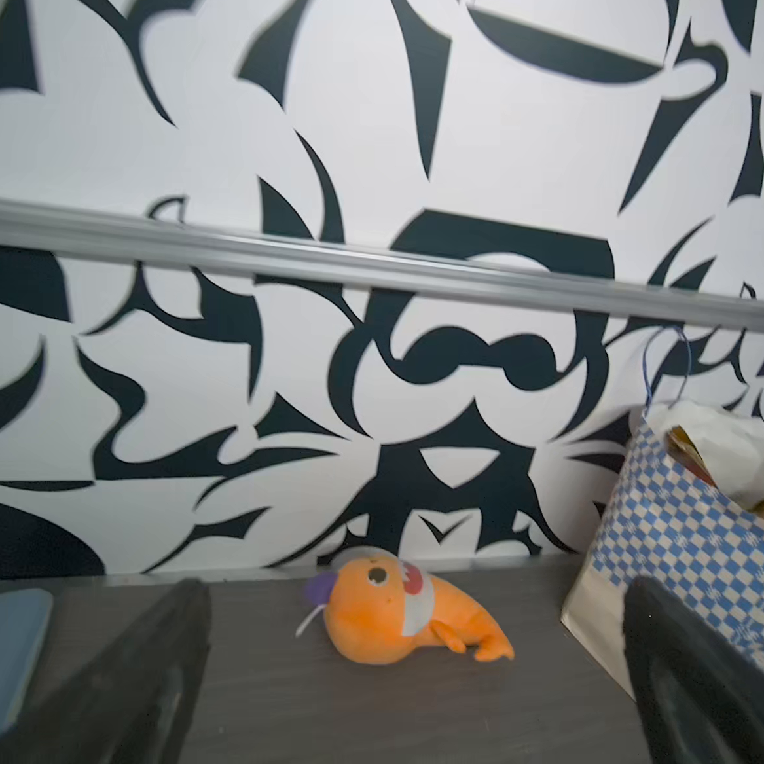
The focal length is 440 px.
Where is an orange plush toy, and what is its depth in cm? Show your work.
Pixel: (393, 609)
Edges: (311, 580), (490, 660)
Apparent size = sqrt((490 - 311)^2 + (660 - 580)^2) = 196 px
Real size: about 22.0 cm
Distance = focal length * real size / apparent size = 440 * 22.0 / 196 = 49.4 cm
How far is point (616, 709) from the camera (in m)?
0.507
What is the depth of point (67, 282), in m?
0.415
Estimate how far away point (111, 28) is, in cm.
33.8
